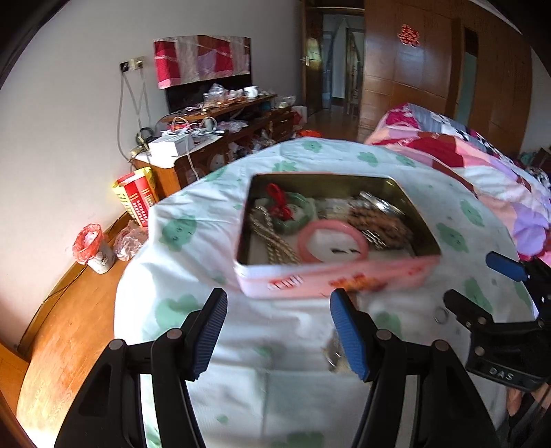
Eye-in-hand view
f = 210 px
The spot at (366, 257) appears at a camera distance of 0.21 m.
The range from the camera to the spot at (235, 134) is 1.28 m.
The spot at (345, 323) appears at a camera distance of 0.09 m.
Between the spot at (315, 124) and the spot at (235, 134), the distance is 1.84 m.
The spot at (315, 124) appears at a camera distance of 2.66 m.
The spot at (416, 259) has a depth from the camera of 0.16 m.
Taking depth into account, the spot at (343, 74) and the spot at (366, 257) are 5.24 m apart.
